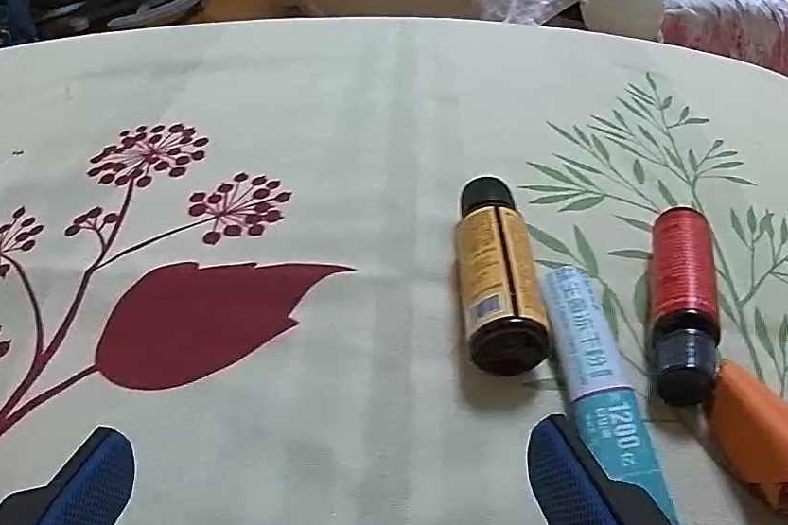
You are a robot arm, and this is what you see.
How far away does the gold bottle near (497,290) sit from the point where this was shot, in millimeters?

Roughly 156 mm

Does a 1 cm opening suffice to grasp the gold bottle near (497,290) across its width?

Nope

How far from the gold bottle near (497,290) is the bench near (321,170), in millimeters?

Roughly 107 mm

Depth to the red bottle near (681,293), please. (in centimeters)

Roughly 15 cm

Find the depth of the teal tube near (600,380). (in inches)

Roughly 6 in

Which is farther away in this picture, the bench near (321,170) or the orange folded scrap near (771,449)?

The bench

